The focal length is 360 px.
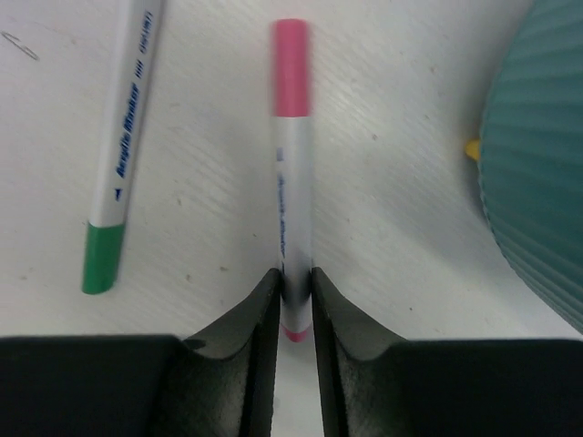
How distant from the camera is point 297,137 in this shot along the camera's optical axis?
0.410 feet

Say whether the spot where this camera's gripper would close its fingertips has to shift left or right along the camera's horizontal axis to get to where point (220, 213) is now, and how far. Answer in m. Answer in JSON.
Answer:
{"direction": "left", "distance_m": 0.029}

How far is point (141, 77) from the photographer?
121 mm

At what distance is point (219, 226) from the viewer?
5.62 inches

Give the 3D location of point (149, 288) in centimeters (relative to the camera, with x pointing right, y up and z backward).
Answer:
(-6.3, -2.7, -15.1)

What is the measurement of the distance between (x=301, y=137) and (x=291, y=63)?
25 mm

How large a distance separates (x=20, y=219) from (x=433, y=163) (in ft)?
0.533

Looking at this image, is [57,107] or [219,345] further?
[57,107]

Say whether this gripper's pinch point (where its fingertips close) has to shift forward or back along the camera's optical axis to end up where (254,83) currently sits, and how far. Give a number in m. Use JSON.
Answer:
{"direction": "back", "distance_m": 0.023}

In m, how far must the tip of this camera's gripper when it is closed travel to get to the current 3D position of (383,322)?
0.049

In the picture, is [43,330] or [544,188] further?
[43,330]

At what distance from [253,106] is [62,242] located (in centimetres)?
9.4

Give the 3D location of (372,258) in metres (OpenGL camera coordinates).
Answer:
(0.031, -0.014, -0.150)

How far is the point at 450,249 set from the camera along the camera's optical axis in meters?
0.150

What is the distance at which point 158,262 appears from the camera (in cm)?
14.7

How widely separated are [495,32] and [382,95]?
44mm

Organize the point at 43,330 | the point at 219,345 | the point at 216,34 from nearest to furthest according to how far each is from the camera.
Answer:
the point at 219,345
the point at 216,34
the point at 43,330

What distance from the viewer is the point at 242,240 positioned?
0.145m

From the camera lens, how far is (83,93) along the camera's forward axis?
125 millimetres

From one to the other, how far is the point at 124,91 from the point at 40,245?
7.3 centimetres

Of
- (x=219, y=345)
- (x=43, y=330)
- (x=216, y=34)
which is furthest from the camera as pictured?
(x=43, y=330)

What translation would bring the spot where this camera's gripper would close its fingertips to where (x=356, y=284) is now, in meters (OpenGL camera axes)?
(0.026, -0.008, -0.004)

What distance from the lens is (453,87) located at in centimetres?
12.9

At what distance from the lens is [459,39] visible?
12.4cm

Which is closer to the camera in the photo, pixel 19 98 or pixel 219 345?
pixel 219 345

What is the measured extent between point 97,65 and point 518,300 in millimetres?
194

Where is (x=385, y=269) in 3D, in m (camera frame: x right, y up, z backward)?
(0.037, -0.019, -0.152)
